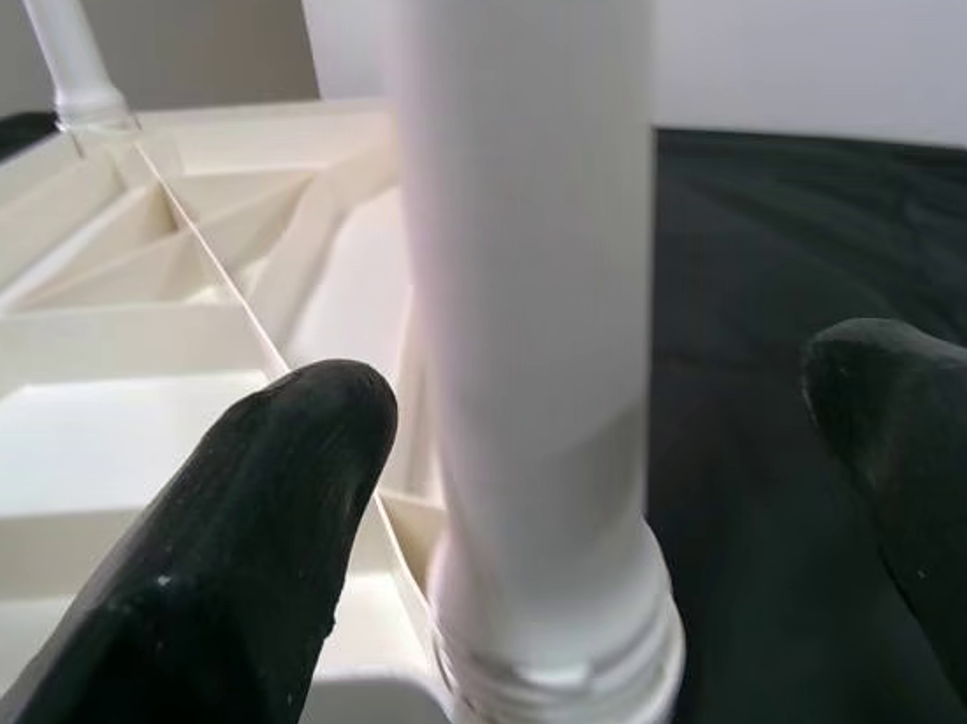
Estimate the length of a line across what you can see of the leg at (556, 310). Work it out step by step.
Actual span ≈ 3.2 cm
Edge pixels: (424, 316), (649, 307)
Span in pixels = sqrt((649 - 424)^2 + (316 - 307)^2) = 225 px
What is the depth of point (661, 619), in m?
0.135
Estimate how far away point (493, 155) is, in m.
0.083
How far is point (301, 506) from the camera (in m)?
0.069
